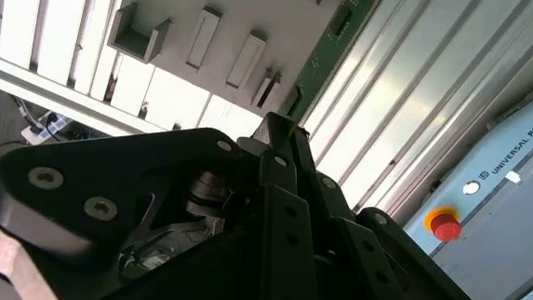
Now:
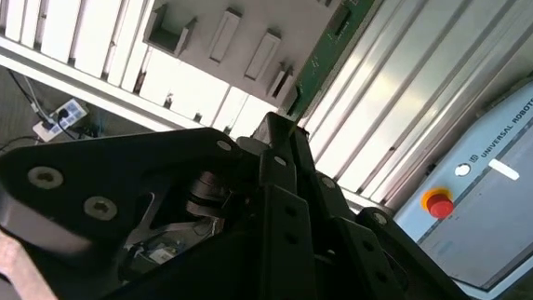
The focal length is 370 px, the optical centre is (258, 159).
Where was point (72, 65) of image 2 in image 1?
[34, 71]
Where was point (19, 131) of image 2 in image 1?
[8, 136]
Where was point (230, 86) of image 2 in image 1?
[210, 94]
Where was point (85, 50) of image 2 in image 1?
[47, 55]
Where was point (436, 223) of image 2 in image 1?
[441, 244]
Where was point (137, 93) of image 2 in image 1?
[108, 102]
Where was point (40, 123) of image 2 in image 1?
[28, 127]
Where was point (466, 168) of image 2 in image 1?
[475, 185]
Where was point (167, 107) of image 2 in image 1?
[142, 117]
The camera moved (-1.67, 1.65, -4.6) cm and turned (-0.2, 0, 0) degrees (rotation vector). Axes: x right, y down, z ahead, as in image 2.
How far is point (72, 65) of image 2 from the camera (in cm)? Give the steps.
Match in image 1: (34, 71)
Lens distortion: small
With the camera's turn undone = (34, 71) rotated by (0.2, 0, 0) degrees = (34, 70)
Shift in x = 34 - 72 = -38 px
Pixels from centre = 34 - 258 = -224 px
Depth = (focal length * move right - pixels from centre * move ahead) / shift = (370 * (-1.67) - (-224) * (-4.6)) / (-38) = (-617.9 - 1030.4) / (-38) = -1648.3 / (-38) = 43.4 cm
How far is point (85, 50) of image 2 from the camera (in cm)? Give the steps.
Match in image 1: (47, 55)
Lens distortion: small
With the camera's turn undone = (47, 55) rotated by (0.2, 0, 0) degrees = (47, 54)
Shift in x = 47 - 85 = -38 px
Pixels from centre = 47 - 258 = -211 px
Depth = (focal length * move right - pixels from centre * move ahead) / shift = (370 * (-1.67) - (-211) * (-4.6)) / (-38) = (-617.9 - 970.6) / (-38) = -1588.5 / (-38) = 41.8 cm
